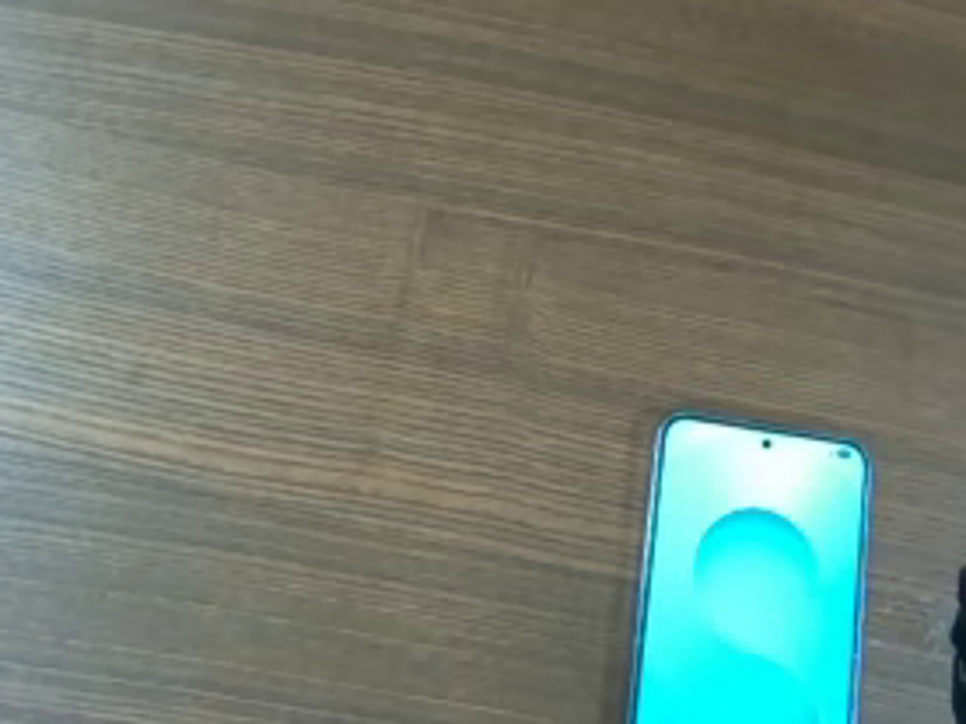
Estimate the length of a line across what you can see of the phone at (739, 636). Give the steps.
Real size ≈ 7.0 cm
Edges: (637, 630), (857, 643)
Apparent size = √((857 - 637)² + (643 - 630)²) = 220 px
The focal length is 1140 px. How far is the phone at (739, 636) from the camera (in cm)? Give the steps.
Distance = focal length × real size / apparent size = 1140 × 7.0 / 220 = 36.3 cm
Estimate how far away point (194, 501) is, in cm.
34.6
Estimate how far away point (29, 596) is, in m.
0.33
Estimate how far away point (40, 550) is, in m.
0.34
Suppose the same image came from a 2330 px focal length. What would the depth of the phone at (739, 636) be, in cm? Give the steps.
Distance = focal length × real size / apparent size = 2330 × 7.0 / 220 = 74.1 cm
